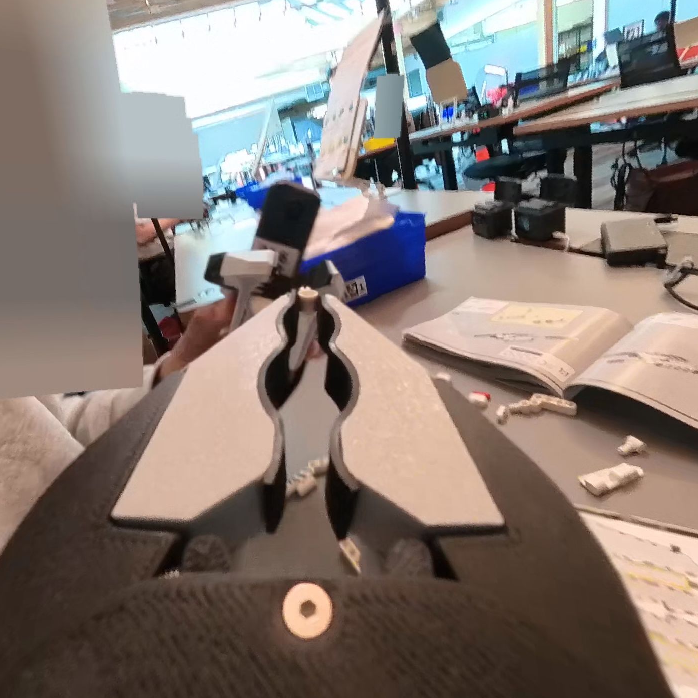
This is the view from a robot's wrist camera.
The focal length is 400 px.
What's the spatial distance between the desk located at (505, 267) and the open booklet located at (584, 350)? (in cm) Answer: 27.9 centimetres
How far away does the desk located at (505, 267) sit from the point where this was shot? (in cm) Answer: 63.0 centimetres
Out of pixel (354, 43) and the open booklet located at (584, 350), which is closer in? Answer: The open booklet located at (584, 350)
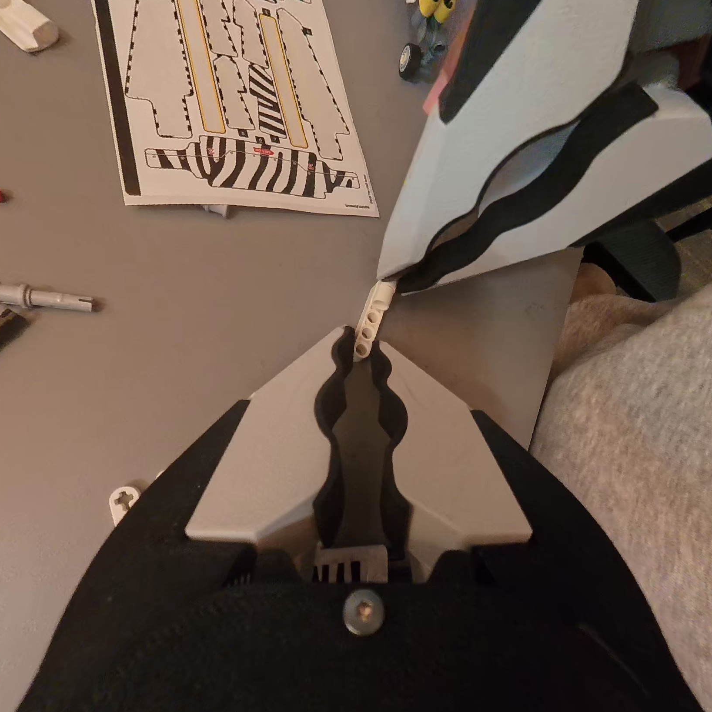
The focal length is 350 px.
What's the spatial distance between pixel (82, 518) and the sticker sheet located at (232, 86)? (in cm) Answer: 17.8 centimetres
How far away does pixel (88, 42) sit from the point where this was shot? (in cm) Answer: 14.7 centimetres
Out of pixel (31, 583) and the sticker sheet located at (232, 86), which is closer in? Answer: Pixel (31, 583)
